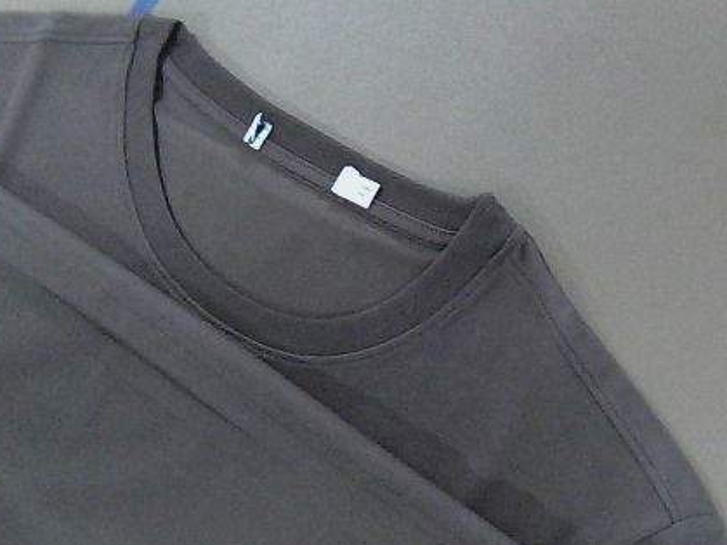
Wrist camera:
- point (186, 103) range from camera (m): 0.39
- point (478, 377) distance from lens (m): 0.34
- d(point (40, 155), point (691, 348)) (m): 0.32
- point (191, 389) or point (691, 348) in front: point (691, 348)
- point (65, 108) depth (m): 0.41
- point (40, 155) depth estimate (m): 0.42
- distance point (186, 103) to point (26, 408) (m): 0.17
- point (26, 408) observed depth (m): 0.41
